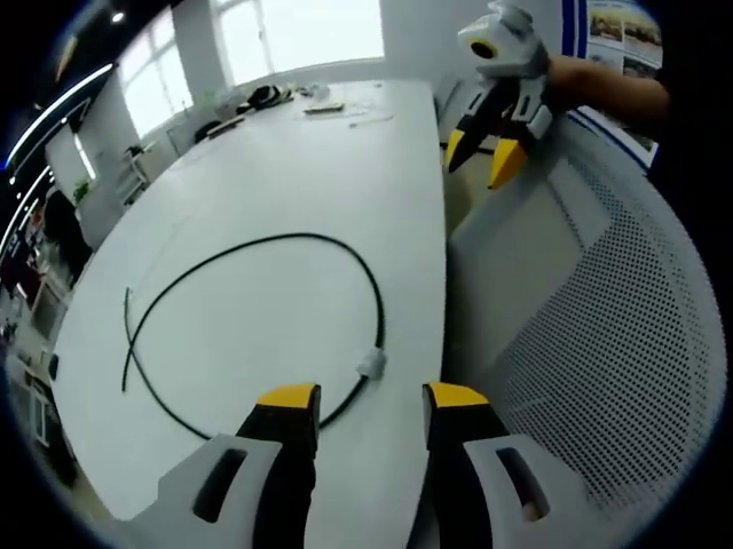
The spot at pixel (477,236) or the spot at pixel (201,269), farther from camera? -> The spot at pixel (201,269).
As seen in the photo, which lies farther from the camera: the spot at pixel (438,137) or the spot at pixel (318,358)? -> The spot at pixel (438,137).
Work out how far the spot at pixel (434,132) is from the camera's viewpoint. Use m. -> 0.601 metres.
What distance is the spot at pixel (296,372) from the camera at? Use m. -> 0.240 metres.
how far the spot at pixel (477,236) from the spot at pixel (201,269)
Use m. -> 0.432 metres.
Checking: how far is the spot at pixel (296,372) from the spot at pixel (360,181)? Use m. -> 0.361 metres.
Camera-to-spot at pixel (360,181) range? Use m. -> 0.446 metres.
